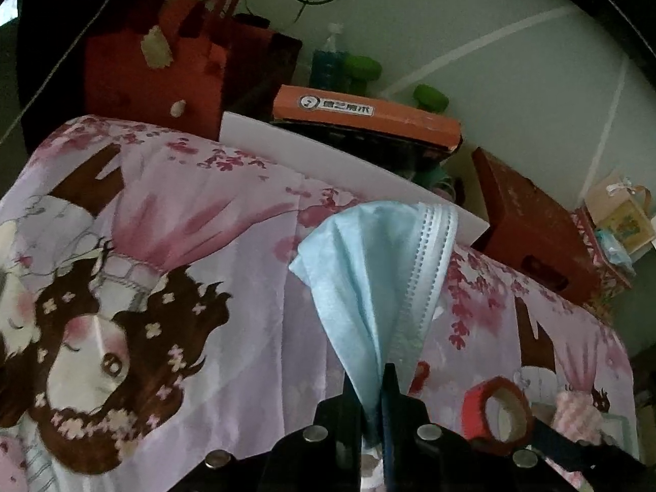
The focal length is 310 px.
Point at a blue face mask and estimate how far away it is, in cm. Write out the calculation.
Position in the image: (373, 265)
Edges: (311, 290), (429, 327)
Apparent span = sqrt((429 - 311)^2 + (327 - 290)^2) = 124 px
True span: about 4.4 cm
Distance = focal length * true span / apparent span = 310 * 4.4 / 124 = 11.0 cm
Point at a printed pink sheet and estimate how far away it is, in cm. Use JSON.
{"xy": [157, 334], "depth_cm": 20.0}
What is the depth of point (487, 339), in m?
0.350
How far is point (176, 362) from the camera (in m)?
0.197
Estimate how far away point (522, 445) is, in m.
0.166
